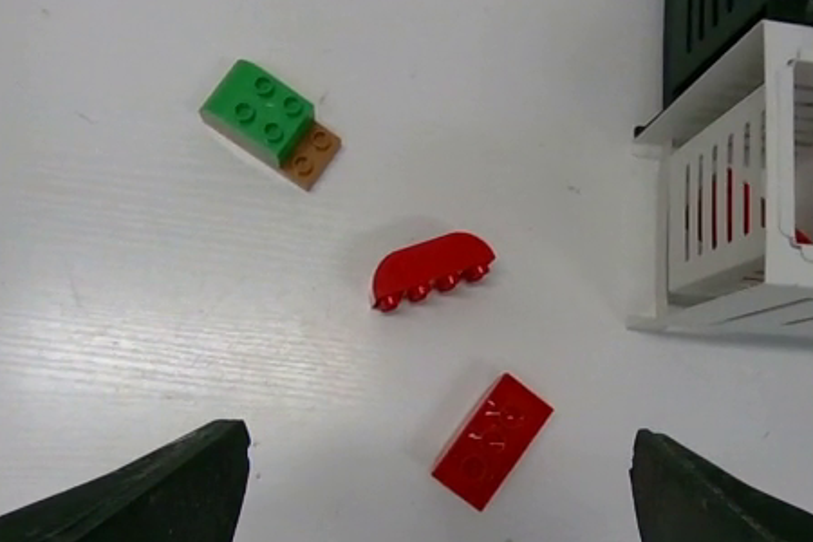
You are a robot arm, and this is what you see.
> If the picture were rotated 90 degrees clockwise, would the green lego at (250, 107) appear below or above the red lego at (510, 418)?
above
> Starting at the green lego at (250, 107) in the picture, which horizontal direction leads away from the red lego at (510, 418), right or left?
left
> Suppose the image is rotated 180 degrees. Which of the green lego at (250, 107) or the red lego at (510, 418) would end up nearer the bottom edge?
the green lego
